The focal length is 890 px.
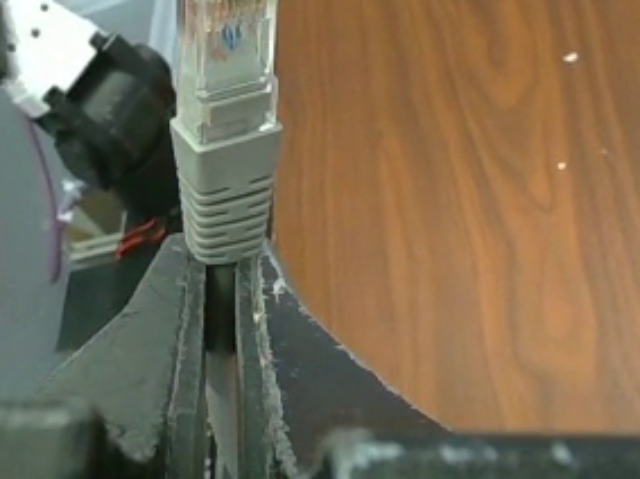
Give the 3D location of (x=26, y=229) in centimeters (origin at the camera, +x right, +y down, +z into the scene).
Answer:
(-23.9, -0.8, 70.8)

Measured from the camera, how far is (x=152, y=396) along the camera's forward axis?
8.1 cm

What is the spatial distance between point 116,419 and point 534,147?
53.2 cm

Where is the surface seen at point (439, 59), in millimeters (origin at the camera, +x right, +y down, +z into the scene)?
(87, -131, 649)

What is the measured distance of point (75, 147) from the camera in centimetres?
55.7

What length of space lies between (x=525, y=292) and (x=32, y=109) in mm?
318

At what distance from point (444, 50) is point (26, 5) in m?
0.301

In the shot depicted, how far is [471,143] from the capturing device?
1.966 ft

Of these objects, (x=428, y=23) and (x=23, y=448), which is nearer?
(x=23, y=448)

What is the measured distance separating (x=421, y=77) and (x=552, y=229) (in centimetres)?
16.4

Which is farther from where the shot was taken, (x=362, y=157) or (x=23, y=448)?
(x=362, y=157)

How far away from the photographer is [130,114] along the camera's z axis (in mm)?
559

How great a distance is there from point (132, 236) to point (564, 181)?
0.999 ft

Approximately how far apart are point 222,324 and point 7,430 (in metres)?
0.087

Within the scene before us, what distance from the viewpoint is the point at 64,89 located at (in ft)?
1.765

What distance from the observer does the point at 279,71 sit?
70.9 centimetres

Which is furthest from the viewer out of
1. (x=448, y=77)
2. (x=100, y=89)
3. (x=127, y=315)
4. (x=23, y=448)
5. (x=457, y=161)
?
(x=448, y=77)

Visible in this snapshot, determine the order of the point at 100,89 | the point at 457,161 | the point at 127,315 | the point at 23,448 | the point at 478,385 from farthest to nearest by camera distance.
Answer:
the point at 457,161
the point at 100,89
the point at 478,385
the point at 127,315
the point at 23,448

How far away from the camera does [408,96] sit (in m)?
0.642

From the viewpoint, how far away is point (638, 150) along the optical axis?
1.800 ft

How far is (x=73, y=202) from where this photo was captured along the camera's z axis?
70.5 centimetres

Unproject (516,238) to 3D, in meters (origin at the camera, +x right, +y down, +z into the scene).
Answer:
(0.117, -0.002, 0.549)

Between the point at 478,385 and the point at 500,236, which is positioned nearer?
the point at 478,385
